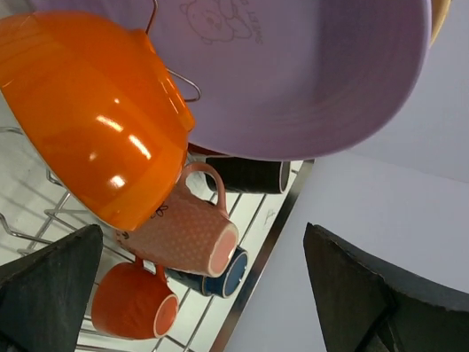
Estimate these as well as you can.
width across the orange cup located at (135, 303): 71 millimeters
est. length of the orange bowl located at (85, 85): 96 millimeters
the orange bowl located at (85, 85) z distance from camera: 131 millimeters
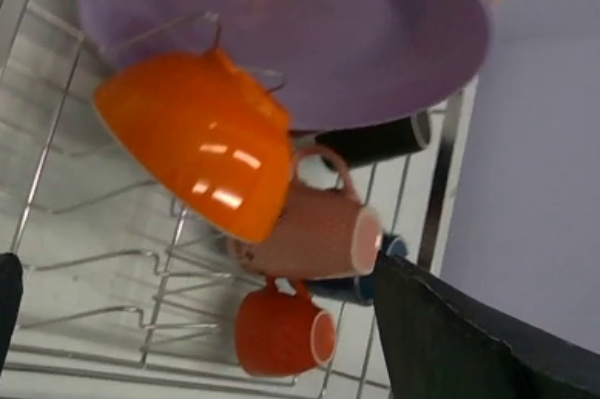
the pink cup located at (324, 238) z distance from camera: 376 millimeters
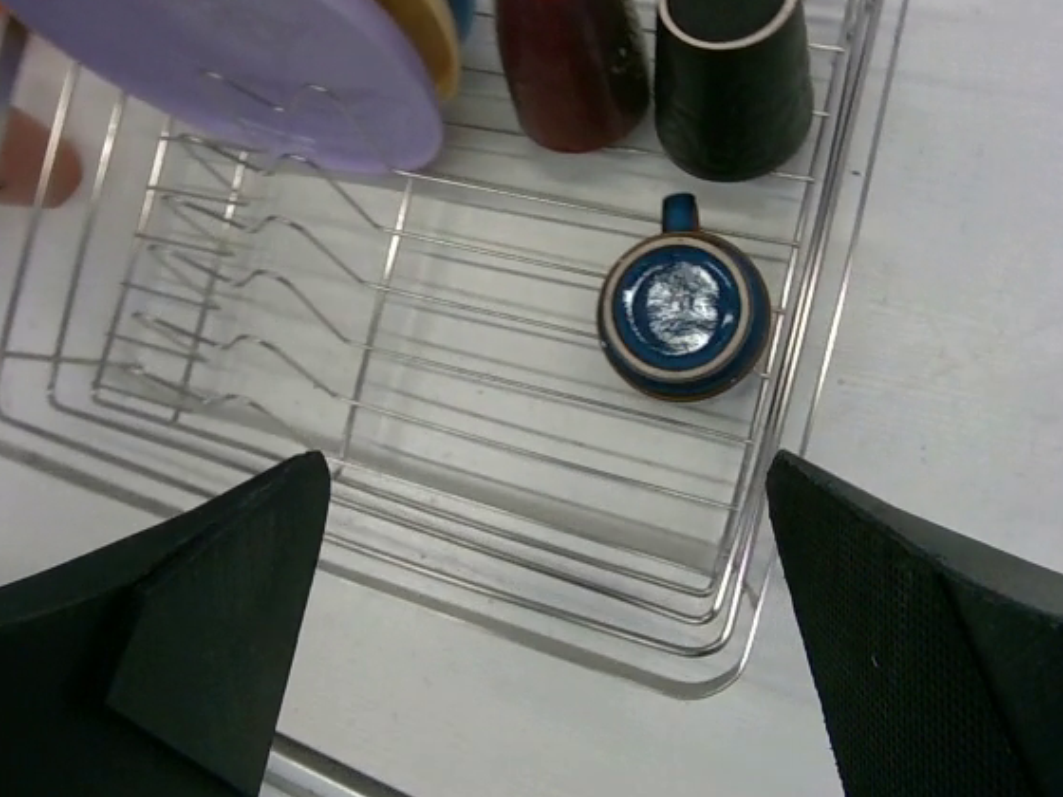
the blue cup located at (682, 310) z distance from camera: 257 millimeters
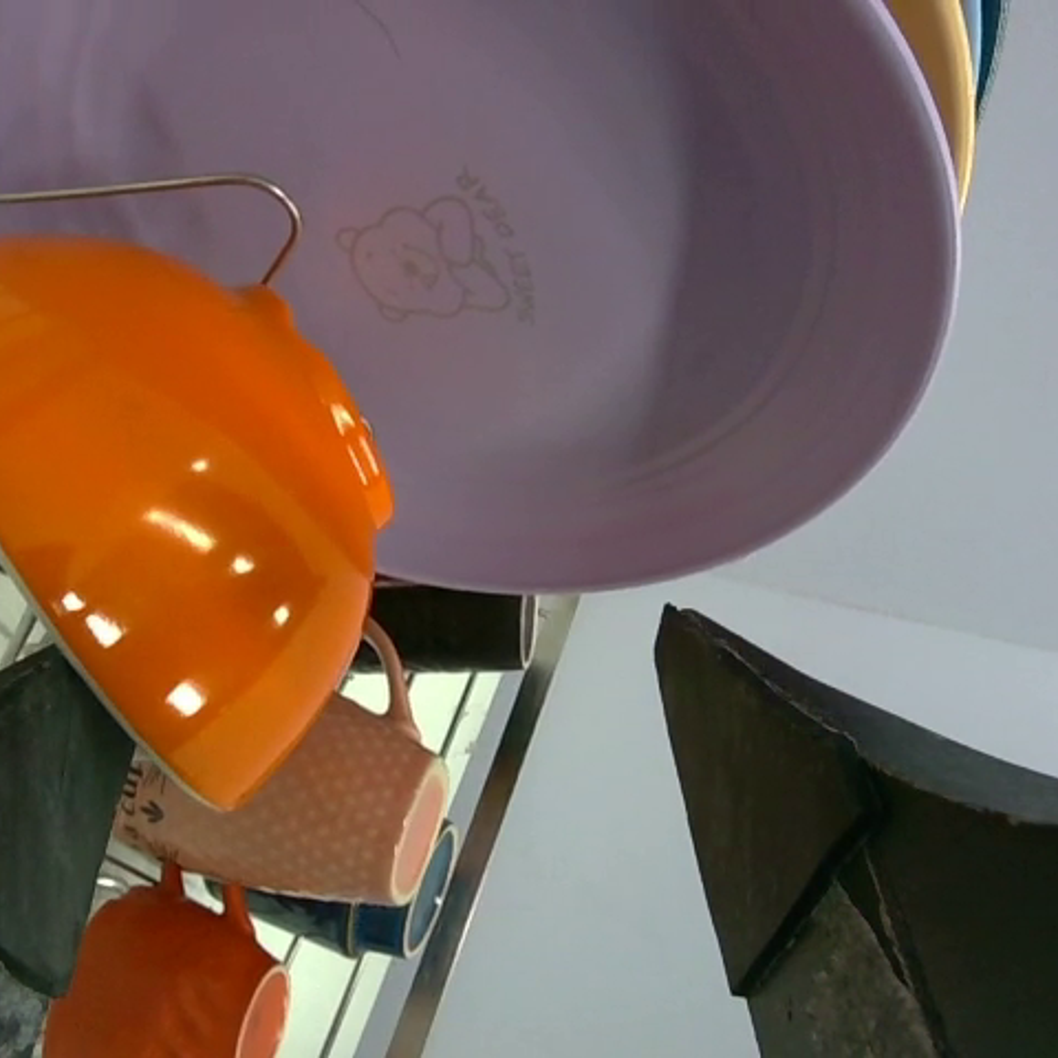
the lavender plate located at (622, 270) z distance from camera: 175 millimeters
